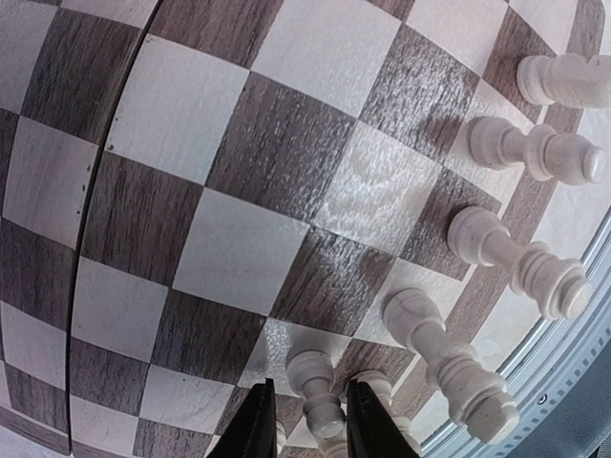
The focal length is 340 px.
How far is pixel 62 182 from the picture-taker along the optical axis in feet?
0.24

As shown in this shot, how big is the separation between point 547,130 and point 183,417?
0.15m

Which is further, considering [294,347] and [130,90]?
[294,347]

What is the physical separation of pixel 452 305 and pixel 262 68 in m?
0.10

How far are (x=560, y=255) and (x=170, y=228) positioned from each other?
19.2 centimetres

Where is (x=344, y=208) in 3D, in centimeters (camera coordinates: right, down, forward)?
(1.0, -0.6, 9.1)

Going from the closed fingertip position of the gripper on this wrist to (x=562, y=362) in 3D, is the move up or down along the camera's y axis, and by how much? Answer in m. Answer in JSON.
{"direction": "down", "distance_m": 0.048}

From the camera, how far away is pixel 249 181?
83 mm

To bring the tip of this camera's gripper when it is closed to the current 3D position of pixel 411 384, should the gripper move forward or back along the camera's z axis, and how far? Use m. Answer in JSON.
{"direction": "forward", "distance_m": 0.028}

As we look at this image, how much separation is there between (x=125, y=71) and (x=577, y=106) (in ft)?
0.40

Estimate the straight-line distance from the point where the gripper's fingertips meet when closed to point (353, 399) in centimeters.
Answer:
1.8

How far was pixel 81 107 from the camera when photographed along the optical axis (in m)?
0.07

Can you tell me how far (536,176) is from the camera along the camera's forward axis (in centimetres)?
7.2

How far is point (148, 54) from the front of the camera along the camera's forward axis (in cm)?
6.8

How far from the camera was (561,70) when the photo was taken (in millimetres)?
70

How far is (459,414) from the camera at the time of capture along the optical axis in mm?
65

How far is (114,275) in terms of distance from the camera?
8.4 cm

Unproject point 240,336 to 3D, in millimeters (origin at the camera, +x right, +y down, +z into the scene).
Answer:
(-20, 32, 98)

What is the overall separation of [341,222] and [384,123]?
29mm

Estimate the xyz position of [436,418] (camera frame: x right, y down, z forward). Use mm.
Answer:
(80, 117, 176)

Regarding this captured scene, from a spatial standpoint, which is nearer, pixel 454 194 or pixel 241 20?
pixel 241 20

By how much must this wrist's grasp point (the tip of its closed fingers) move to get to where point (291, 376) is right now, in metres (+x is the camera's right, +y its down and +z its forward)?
(-0.006, -0.003, 0.009)

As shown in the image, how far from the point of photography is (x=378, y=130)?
8.5cm

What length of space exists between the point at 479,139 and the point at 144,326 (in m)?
0.11
